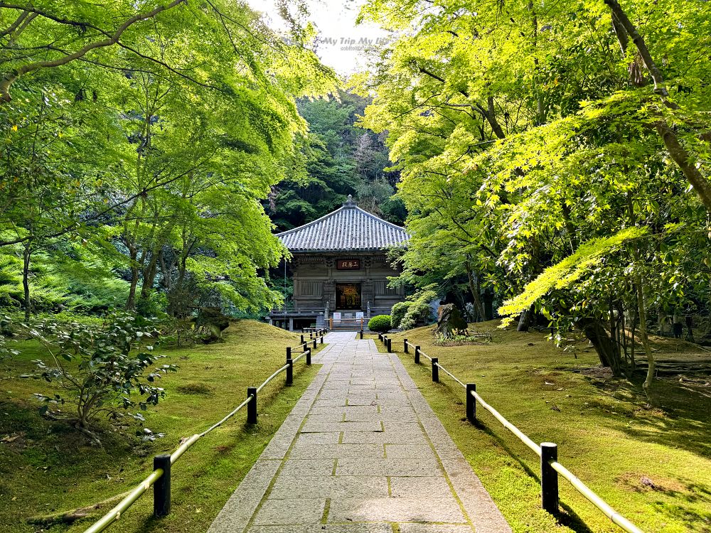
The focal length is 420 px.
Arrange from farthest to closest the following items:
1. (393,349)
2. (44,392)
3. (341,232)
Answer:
(341,232) > (393,349) > (44,392)

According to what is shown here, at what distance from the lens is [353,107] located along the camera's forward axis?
122ft

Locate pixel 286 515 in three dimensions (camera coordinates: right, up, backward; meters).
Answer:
(-0.50, -1.83, -3.11)

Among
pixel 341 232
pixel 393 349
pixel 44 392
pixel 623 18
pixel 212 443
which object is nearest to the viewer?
pixel 623 18

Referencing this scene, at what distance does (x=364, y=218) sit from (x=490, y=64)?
884 inches

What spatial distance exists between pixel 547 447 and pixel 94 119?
7776 mm

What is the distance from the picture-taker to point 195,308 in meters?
15.1

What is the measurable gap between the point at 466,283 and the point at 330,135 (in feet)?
64.4

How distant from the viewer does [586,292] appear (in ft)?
16.9

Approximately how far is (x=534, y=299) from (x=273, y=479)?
3060 mm

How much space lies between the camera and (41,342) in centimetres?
442

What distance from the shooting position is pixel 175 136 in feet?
29.8

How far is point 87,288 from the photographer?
12719 mm

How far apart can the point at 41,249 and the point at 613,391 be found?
11014 mm

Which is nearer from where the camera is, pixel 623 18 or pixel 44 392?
pixel 623 18

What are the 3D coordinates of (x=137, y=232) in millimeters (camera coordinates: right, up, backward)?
(-4818, 762, -9367)

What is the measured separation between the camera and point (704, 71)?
160 inches

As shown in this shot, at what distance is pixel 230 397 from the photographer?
22.4 feet

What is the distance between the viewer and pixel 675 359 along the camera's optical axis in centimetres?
802

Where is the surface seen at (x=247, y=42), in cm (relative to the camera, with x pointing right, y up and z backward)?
(-169, 348, -659)

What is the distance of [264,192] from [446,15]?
637 cm

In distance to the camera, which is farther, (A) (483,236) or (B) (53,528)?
(A) (483,236)

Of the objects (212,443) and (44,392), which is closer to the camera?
(212,443)
